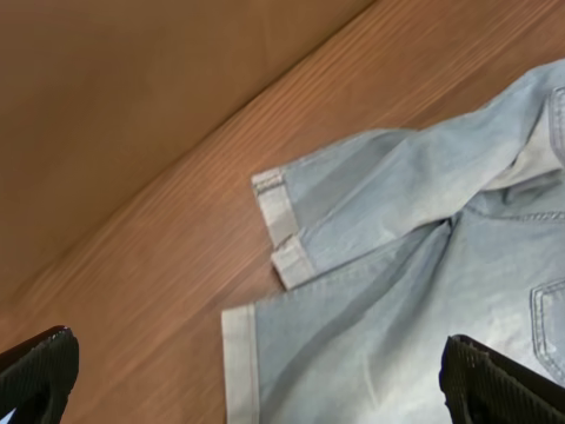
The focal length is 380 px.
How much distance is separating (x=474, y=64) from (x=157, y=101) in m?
0.399

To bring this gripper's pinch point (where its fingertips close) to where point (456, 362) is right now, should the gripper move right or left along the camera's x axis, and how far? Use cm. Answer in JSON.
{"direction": "right", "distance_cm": 4.7}

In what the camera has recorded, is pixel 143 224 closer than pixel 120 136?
No

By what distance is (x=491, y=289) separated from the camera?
0.409m

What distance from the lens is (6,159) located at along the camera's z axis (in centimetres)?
28.7

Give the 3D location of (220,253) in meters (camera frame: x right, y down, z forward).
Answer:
(-0.072, 0.048, 0.438)

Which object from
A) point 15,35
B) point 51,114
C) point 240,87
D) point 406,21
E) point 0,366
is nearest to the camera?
point 0,366

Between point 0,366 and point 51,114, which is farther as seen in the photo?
point 51,114

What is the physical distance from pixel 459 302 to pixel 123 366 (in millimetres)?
364

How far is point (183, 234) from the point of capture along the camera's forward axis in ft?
1.468

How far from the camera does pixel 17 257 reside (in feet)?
1.269

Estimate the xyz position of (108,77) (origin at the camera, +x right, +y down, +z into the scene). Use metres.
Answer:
(-0.142, -0.110, 0.304)

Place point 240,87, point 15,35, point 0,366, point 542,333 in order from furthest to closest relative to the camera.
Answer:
point 240,87
point 542,333
point 15,35
point 0,366

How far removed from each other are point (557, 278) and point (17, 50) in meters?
0.517

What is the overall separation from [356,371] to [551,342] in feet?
0.638

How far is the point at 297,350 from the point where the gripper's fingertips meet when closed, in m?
0.325

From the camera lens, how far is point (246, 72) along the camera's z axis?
450 mm

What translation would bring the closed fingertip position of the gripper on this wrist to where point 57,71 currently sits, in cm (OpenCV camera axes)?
(-15.6, -13.5, 17.0)

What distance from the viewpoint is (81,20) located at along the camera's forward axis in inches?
9.91

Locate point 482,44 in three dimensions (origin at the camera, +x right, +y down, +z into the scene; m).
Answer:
(0.259, -0.218, 0.508)

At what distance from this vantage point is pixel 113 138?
36.2 cm

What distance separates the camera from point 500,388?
75mm

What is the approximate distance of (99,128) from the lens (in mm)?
339

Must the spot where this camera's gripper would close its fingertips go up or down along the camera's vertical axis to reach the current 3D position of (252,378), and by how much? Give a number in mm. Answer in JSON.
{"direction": "down", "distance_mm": 138}

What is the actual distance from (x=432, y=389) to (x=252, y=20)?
0.411 m

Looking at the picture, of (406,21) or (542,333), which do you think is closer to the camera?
(542,333)

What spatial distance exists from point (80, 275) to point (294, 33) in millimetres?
387
